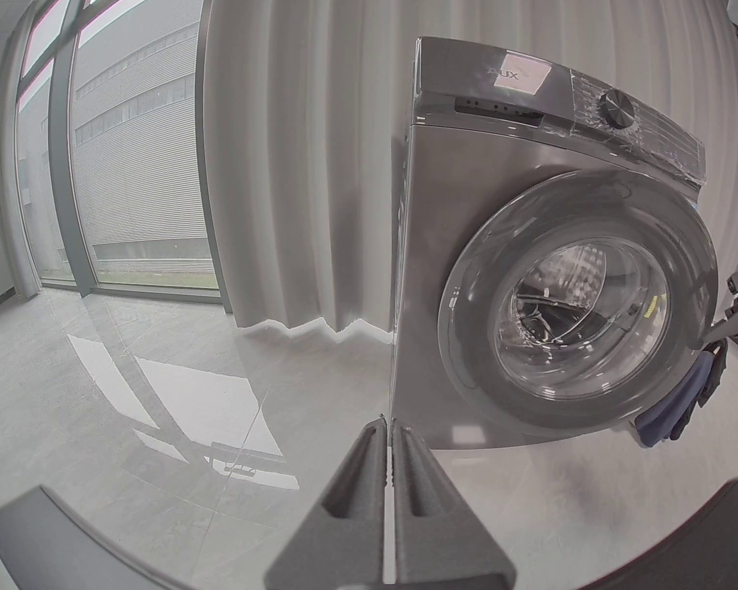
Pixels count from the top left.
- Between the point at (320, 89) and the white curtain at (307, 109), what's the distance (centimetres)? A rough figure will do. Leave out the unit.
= 9
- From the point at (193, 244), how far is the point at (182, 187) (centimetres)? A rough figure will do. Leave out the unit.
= 30
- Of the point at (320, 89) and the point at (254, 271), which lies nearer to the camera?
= point at (320, 89)
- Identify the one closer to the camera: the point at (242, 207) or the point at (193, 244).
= point at (242, 207)
